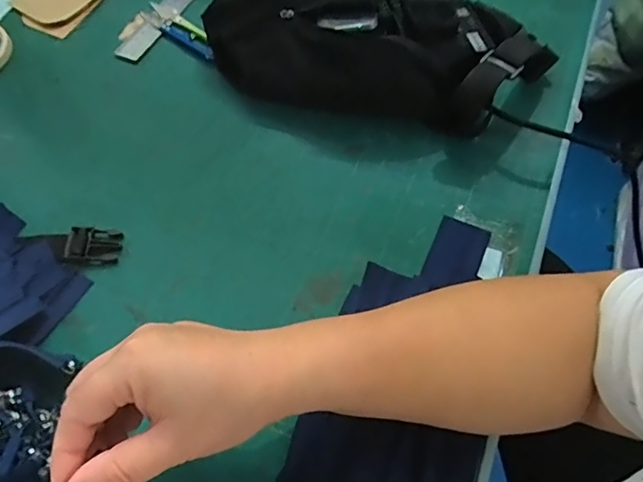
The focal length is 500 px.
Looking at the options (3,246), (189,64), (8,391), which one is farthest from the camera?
(189,64)

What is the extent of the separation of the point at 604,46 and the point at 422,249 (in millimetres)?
1088

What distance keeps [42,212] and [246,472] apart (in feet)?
0.913

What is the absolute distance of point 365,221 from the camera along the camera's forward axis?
0.412 m

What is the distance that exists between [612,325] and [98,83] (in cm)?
48.6

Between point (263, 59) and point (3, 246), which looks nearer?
point (3, 246)

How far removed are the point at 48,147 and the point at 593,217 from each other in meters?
1.233

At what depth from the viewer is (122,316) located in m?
0.386

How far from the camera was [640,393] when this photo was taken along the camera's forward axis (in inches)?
10.18

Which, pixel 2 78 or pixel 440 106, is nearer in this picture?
pixel 440 106

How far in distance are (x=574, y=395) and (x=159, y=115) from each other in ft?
1.333

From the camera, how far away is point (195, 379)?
238 mm

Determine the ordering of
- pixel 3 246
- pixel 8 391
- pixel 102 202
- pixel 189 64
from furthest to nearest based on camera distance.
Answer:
pixel 189 64 > pixel 102 202 > pixel 3 246 > pixel 8 391

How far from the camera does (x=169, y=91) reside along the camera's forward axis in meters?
0.488

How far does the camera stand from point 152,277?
40.2 centimetres

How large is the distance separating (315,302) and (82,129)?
0.282 m

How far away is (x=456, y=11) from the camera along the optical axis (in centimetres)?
44.9

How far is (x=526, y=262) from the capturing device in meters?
0.392

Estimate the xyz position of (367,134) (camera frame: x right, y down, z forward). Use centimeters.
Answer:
(4.1, -9.5, 45.3)

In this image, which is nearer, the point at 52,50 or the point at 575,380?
the point at 575,380

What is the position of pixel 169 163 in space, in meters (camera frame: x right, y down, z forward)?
(-0.136, -0.069, 0.450)

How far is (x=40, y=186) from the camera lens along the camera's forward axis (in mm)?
444

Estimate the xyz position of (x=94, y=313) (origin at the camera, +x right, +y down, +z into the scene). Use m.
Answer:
(-0.175, 0.056, 0.388)
